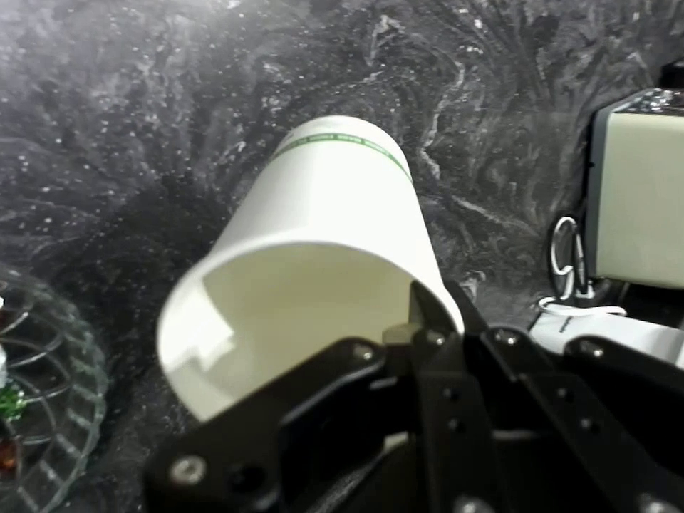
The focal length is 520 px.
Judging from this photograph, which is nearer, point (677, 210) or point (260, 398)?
point (260, 398)

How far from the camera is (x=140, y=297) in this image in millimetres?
289

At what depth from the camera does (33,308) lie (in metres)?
0.228

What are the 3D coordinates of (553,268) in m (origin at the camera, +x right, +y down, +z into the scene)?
(0.299, 0.017, 0.740)

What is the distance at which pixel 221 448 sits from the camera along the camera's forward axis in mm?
89

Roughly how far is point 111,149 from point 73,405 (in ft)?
0.407

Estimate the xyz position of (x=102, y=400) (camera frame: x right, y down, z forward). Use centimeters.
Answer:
(-10.2, 6.2, 22.4)

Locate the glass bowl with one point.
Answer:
(67, 357)

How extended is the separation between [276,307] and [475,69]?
0.393 meters

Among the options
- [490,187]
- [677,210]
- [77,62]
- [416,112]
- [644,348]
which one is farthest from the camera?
[677,210]

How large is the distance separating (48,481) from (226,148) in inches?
7.55

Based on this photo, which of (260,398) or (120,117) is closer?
(260,398)

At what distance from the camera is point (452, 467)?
7.6 cm

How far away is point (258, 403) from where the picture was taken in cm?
10.2

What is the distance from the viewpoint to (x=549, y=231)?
0.718m

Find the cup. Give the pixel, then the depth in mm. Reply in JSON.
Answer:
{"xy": [336, 192], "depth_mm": 155}

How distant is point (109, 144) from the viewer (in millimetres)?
261

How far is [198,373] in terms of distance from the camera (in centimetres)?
16.0

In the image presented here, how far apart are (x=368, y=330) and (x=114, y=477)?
0.194 metres
